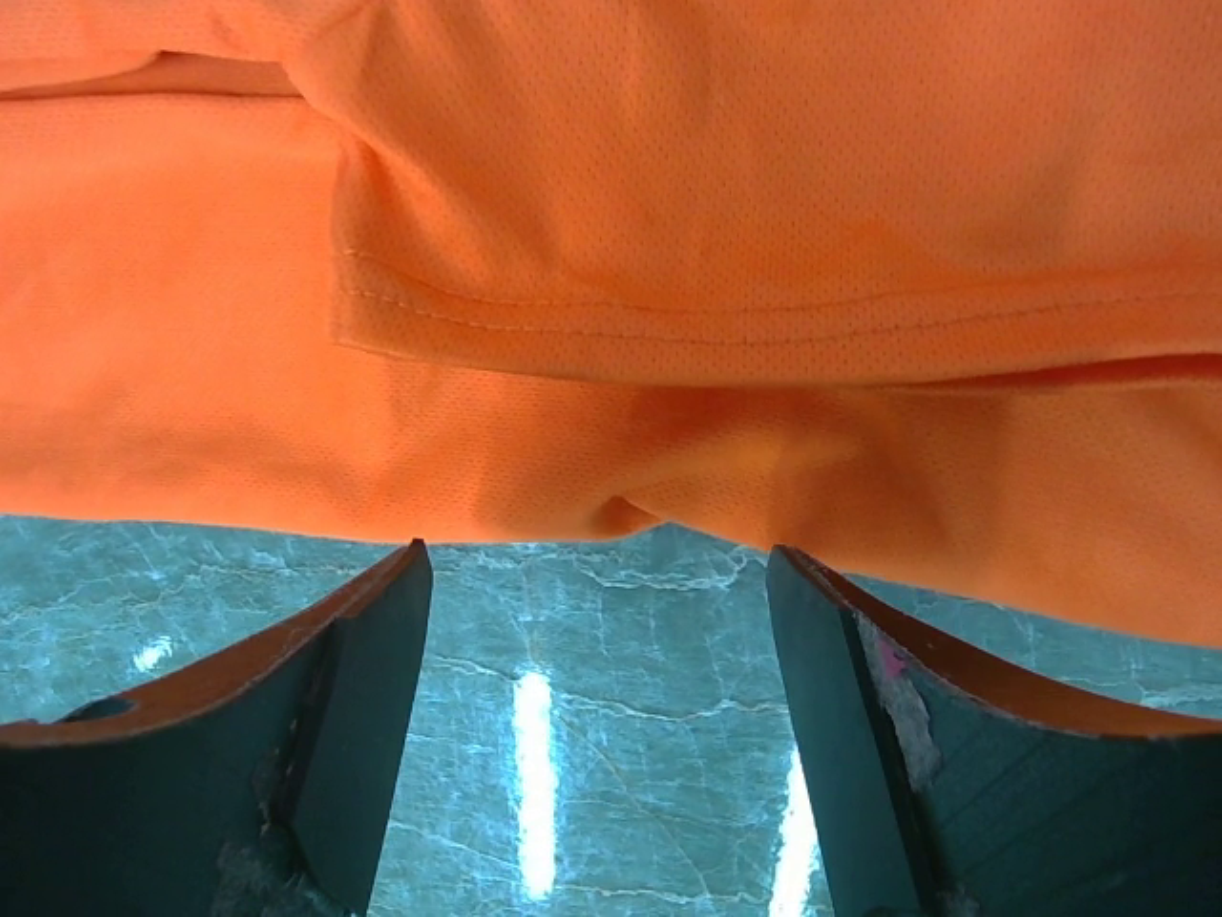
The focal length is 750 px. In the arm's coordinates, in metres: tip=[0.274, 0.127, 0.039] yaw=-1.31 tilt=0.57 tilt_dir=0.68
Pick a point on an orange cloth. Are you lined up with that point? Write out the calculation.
Orange cloth: at (846, 281)
Where the gripper would land: (616, 532)
Offset right in the image ≈ 0.042 m
Offset up in the image ≈ 0.056 m
Image right, in the arm's axes = (cos(yaw), sin(yaw)) = (cos(-1.31), sin(-1.31)) = (0.258, -0.966)
Image up, in the arm's axes = (-sin(yaw), cos(yaw)) = (0.966, 0.258)
Move = offset right · image right + offset up · image up = 0.042 · (0.258, -0.966) + 0.056 · (0.966, 0.258) = (0.065, -0.026) m
New position = tip + move = (0.274, 0.127) + (0.065, -0.026) = (0.339, 0.101) m
Distance to move = √(0.065² + (-0.026)²) = 0.070 m
Lined up (within 0.02 m)? 0.070 ≥ 0.02, so no
